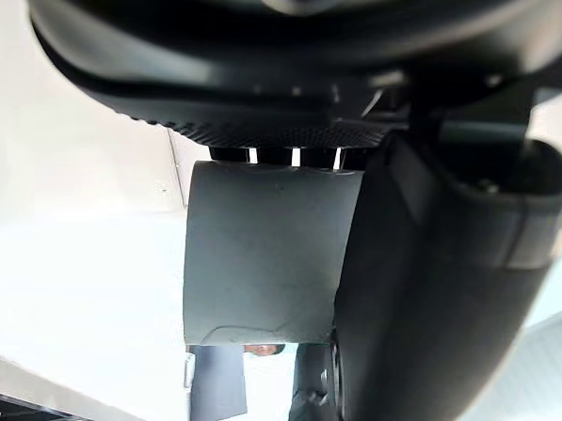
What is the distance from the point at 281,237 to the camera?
9.3cm

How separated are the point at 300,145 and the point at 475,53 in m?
0.051

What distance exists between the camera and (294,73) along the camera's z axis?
0.152 ft

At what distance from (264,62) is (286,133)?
0.088 ft

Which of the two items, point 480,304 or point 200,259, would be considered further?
point 200,259

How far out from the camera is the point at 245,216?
0.305ft

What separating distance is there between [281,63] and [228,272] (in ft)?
0.216

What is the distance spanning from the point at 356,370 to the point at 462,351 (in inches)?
1.02

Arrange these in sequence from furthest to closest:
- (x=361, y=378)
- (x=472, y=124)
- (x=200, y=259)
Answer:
(x=200, y=259) → (x=361, y=378) → (x=472, y=124)

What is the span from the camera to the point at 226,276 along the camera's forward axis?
3.59 inches

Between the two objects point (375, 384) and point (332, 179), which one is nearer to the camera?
point (375, 384)

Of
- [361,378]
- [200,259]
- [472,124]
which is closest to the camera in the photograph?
[472,124]

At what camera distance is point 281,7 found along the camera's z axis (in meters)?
0.041

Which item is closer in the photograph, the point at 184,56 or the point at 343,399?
the point at 184,56

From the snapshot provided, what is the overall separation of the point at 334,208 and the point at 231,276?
0.136 ft

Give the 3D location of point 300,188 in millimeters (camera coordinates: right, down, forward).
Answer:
(7, -8, 97)

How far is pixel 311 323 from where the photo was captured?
0.092m

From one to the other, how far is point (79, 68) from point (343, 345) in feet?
0.274

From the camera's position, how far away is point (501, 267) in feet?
0.139

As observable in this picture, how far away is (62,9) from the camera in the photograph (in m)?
0.041

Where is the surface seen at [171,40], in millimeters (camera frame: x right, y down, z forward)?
(-16, -25, 44)

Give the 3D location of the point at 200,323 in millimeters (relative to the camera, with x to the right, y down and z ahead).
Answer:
(-27, 38, 93)

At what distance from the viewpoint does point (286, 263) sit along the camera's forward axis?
0.304 feet
